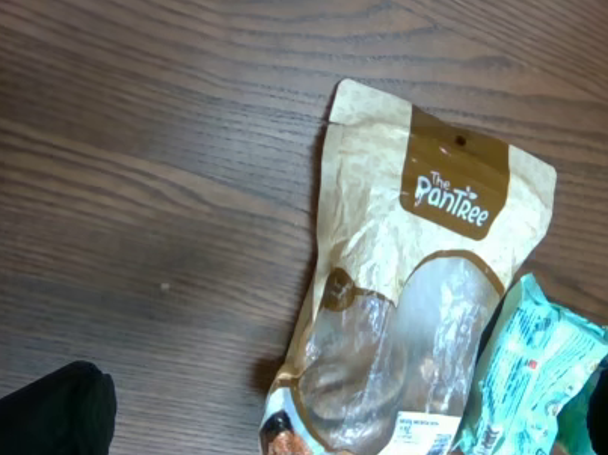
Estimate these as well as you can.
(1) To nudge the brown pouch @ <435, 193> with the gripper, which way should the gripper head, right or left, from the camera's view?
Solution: right
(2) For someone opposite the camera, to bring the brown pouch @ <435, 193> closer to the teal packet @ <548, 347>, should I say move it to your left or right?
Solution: left
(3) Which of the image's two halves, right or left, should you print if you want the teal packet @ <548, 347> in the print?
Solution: right
